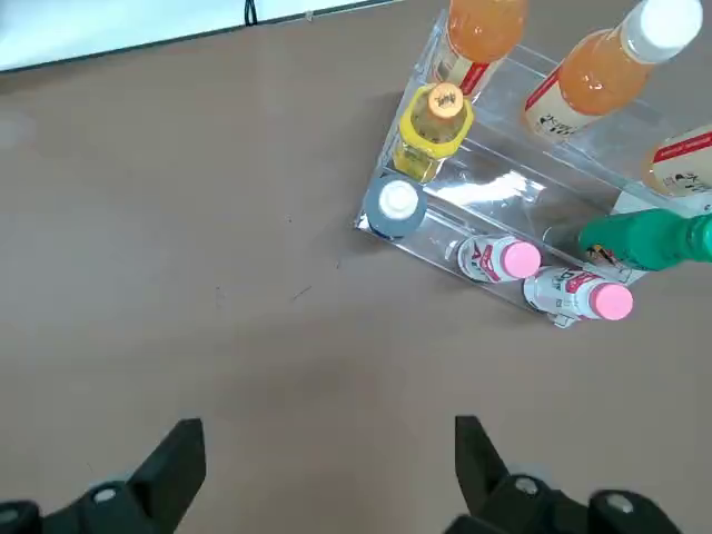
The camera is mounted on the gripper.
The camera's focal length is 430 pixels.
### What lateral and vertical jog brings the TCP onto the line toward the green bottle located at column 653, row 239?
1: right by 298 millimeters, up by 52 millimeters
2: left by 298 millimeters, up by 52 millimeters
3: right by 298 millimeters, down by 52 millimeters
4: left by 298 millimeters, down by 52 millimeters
1

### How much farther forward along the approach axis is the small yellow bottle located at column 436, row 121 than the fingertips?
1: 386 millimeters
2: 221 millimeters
2

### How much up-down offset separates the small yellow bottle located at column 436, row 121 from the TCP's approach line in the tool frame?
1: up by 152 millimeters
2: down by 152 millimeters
1

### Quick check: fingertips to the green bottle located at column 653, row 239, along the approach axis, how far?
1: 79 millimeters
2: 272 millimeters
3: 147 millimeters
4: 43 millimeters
2

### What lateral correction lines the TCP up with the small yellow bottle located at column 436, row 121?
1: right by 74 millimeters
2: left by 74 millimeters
1

